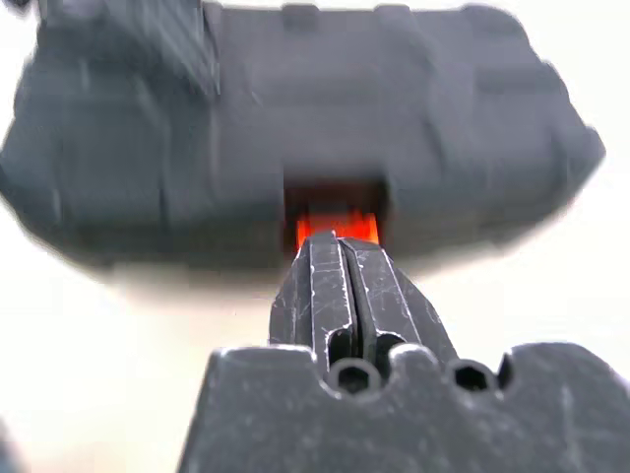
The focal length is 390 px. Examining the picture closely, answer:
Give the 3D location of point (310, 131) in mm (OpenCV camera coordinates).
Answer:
(0, -34, 133)

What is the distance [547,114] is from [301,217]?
0.324ft

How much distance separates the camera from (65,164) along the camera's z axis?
0.122 metres

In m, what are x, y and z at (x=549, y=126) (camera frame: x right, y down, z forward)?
(0.086, -0.038, 0.139)

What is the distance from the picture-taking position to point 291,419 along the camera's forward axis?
4.4 centimetres

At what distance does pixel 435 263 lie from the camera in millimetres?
185

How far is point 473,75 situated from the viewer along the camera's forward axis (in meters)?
0.153

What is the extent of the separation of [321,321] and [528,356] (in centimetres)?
3.0

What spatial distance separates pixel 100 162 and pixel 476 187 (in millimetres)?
120

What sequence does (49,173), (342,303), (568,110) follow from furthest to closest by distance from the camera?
(568,110) → (49,173) → (342,303)

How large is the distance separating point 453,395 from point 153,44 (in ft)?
0.474

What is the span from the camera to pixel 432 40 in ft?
0.536

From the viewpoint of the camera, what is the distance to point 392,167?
0.126 metres

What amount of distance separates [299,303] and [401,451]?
0.033 meters

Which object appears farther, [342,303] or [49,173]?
[49,173]

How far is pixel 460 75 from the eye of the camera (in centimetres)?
15.2

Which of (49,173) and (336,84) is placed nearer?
(49,173)

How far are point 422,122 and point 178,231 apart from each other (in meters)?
0.090

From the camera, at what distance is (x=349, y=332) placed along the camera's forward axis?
64 millimetres

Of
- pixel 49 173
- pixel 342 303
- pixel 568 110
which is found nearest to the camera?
pixel 342 303

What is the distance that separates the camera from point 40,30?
14.0 centimetres

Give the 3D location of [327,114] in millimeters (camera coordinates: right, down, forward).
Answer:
(6, -41, 138)

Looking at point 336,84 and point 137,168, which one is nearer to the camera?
point 137,168
